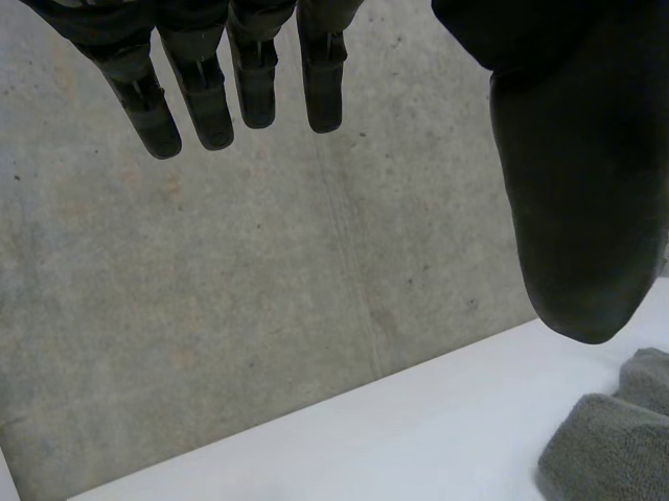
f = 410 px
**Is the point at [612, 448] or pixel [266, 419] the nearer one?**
the point at [612, 448]

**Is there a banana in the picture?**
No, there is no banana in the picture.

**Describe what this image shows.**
Black robot fingers reach in from the top over a bare grey concrete-looking floor, with a white surface along the bottom and a fuzzy grey cloth-like item at the lower right.

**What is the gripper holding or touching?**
The gripper does not appear to be holding anything.

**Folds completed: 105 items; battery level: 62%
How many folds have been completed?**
105 items

